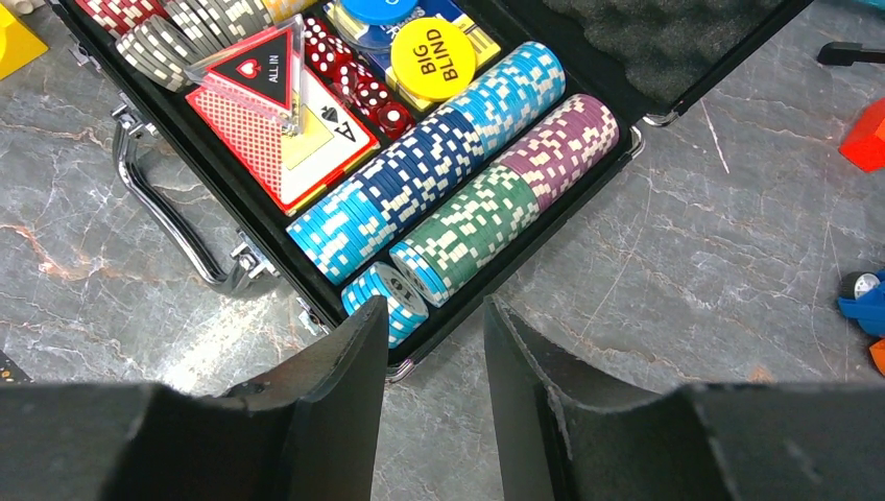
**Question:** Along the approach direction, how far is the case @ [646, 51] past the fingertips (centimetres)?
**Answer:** 15.9 centimetres

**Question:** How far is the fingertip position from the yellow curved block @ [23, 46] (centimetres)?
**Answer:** 30.7 centimetres

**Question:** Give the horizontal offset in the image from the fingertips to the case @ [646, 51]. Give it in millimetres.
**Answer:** right: 114 millimetres

